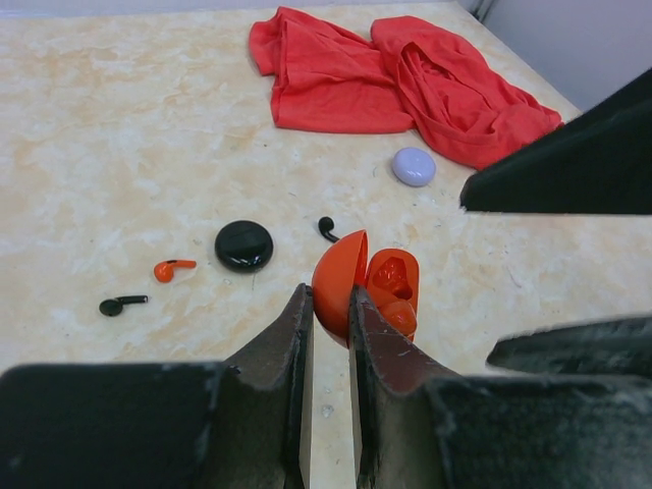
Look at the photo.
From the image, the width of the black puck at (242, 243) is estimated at 5 centimetres.
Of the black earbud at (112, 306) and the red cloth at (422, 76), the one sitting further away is the red cloth.
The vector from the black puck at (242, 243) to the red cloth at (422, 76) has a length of 33 centimetres.
